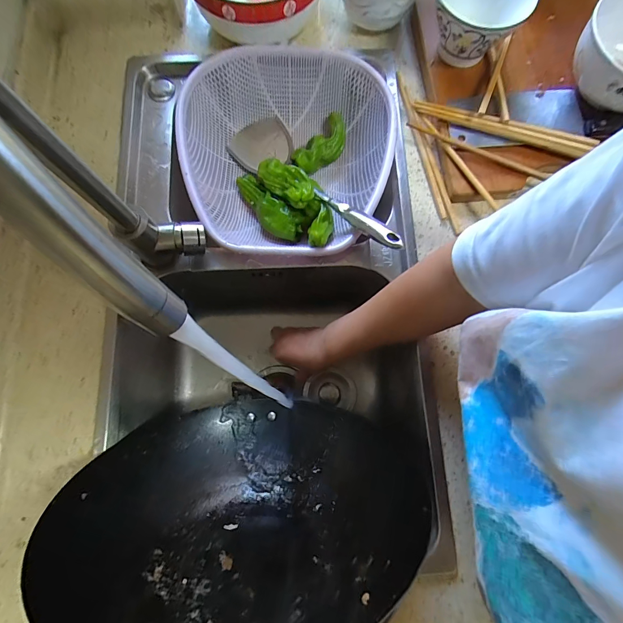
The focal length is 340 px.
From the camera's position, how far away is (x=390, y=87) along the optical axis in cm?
49.6

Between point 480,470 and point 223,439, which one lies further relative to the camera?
point 223,439

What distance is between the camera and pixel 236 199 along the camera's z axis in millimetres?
537

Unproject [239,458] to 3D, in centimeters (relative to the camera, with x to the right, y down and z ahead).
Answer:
(-10.0, 20.5, 47.9)

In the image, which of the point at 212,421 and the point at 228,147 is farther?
the point at 228,147

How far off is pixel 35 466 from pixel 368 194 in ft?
1.716

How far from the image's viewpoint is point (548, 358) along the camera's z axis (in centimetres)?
18.6

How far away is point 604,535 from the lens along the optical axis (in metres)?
0.170

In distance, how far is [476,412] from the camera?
263 mm

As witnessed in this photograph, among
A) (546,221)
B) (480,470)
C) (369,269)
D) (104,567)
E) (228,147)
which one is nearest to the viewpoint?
(546,221)

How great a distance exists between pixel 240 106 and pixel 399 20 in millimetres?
269

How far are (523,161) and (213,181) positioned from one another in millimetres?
431

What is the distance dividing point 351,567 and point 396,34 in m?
0.708

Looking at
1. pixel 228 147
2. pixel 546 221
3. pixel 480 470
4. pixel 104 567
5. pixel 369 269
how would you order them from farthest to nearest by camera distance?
1. pixel 228 147
2. pixel 369 269
3. pixel 104 567
4. pixel 480 470
5. pixel 546 221

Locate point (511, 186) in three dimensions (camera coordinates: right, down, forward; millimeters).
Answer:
(262, -164, 449)

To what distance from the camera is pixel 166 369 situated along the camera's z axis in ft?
1.816

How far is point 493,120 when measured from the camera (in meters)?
0.451

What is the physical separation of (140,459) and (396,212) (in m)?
0.455

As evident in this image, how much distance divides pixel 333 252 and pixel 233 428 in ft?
0.941

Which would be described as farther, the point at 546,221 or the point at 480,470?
the point at 480,470

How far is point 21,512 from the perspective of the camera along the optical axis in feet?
1.237

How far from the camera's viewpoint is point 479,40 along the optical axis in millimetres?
431

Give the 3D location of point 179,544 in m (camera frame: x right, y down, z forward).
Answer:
(-0.147, 0.260, 0.383)
